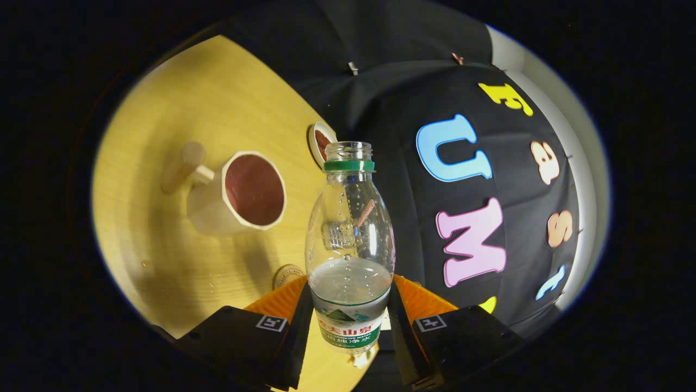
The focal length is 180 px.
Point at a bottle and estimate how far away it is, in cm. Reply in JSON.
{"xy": [349, 244], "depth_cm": 9.6}
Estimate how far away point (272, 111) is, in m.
0.394
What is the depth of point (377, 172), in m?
0.695
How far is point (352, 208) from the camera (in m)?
0.098
